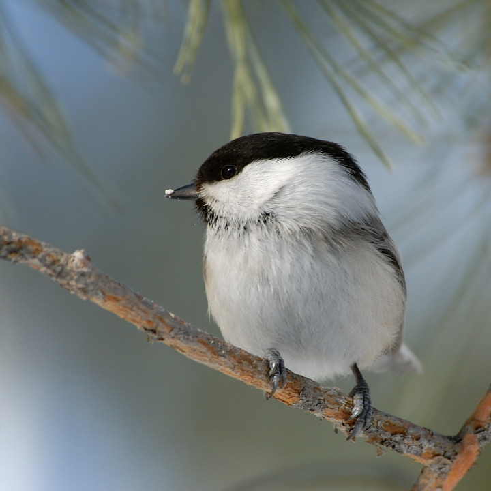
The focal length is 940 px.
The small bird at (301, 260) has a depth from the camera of 27.1 cm.
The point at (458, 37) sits 28.4 cm from the camera.
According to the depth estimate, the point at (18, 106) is 25.3 cm from the camera.
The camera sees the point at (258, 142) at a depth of 29.1 cm.
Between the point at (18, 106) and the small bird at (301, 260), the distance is 9.0 cm.
